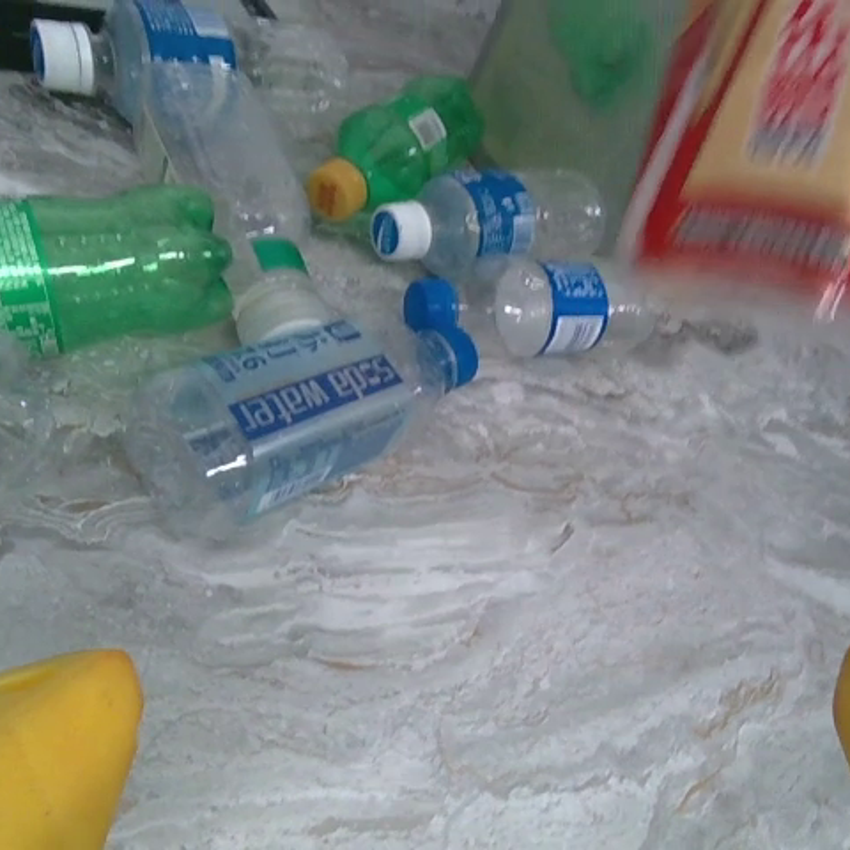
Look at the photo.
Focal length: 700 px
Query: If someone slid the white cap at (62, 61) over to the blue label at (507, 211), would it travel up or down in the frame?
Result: down
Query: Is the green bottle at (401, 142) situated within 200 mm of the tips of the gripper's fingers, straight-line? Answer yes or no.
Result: No
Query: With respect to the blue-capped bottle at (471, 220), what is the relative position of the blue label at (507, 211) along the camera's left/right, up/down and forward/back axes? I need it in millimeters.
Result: 20 to the right, 8 up and 11 forward
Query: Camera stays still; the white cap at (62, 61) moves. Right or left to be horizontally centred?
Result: right
